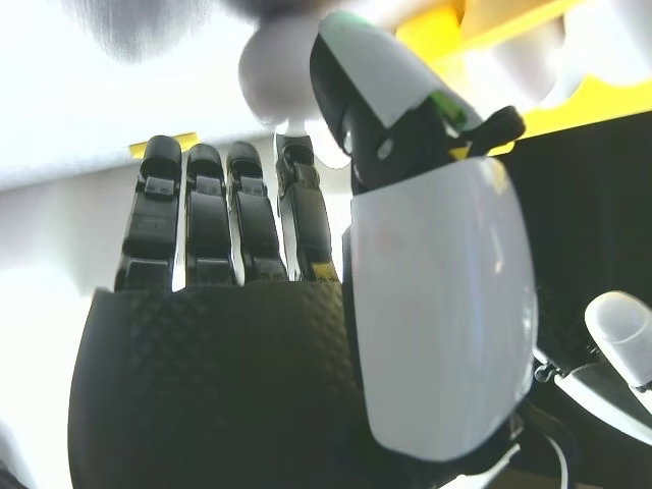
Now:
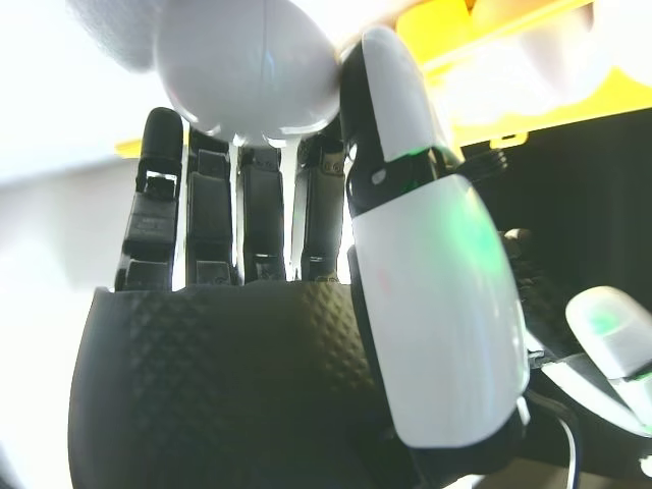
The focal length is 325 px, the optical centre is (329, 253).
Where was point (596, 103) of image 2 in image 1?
[575, 111]
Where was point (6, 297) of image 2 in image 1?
[11, 298]
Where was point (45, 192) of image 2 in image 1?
[53, 195]
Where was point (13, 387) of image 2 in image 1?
[14, 389]
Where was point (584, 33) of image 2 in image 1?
[557, 47]
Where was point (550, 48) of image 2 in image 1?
[529, 58]
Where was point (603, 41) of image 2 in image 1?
[574, 52]
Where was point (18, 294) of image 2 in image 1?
[23, 296]
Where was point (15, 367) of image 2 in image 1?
[17, 368]
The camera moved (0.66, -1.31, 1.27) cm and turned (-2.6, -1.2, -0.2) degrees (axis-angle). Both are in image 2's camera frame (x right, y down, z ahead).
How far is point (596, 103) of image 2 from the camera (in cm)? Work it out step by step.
In image 1: (575, 111)
Lens distortion: too large to triangulate
Depth by eye ≈ 21.0 cm
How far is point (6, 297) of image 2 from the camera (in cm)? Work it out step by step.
In image 1: (11, 298)
Lens distortion: too large to triangulate
Depth by eye ≈ 29.6 cm
